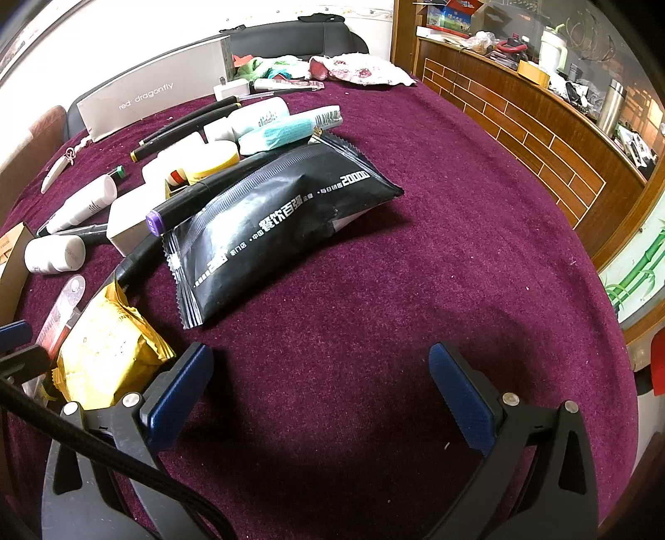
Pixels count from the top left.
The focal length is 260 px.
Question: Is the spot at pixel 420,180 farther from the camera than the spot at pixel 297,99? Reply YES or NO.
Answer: NO.

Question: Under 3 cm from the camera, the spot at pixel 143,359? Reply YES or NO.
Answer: NO.

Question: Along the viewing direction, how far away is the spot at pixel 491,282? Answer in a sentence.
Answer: Seen from the camera, the spot at pixel 491,282 lies at a depth of 13.0 cm.

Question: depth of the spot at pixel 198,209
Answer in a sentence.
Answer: The spot at pixel 198,209 lies at roughly 12.4 cm from the camera.

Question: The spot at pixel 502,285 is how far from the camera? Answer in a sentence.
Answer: Looking through the camera, the spot at pixel 502,285 is about 12.9 cm away.

